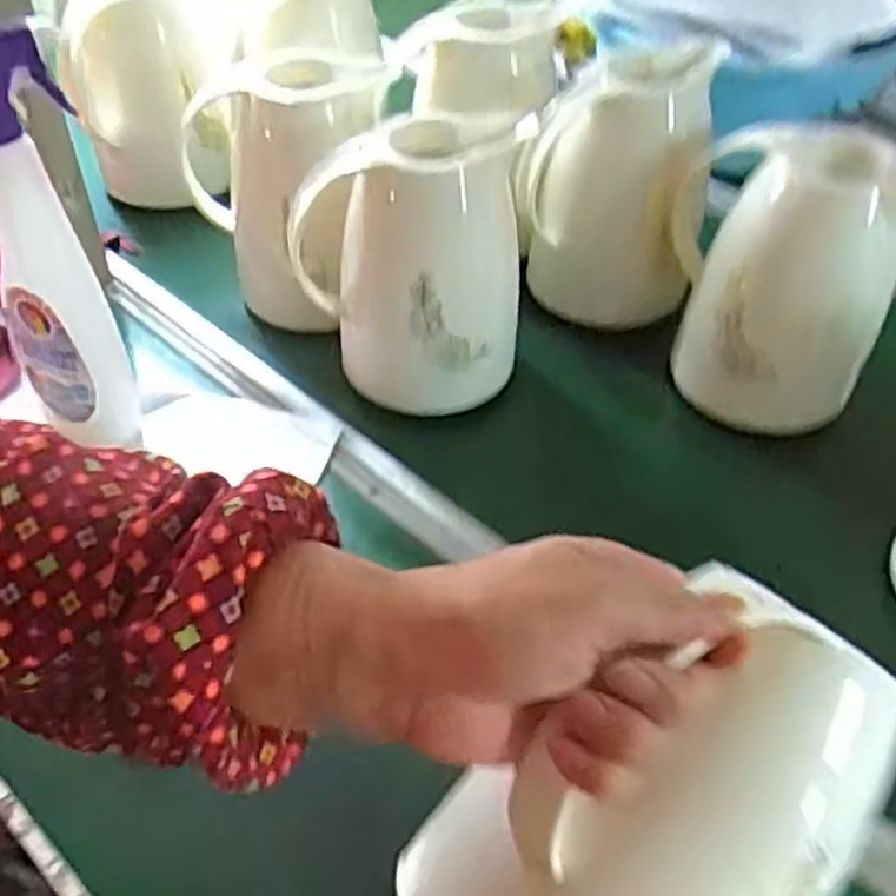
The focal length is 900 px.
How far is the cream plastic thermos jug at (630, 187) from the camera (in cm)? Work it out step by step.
Opposite edges: (640, 46), (594, 330)
Actual span: about 24.5 cm
Span in the image = sqrt((640 - 594)^2 + (330 - 46)^2) = 288 px
Depth = focal length * actual span / span in the image = 900 * 24.5 / 288 = 76.6 cm
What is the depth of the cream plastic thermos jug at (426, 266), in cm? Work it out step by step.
Opposite edges: (411, 115), (411, 416)
Actual span: about 23.8 cm
Span in the image = 416 - 115 = 301 px
Depth = focal length * actual span / span in the image = 900 * 23.8 / 301 = 71.2 cm
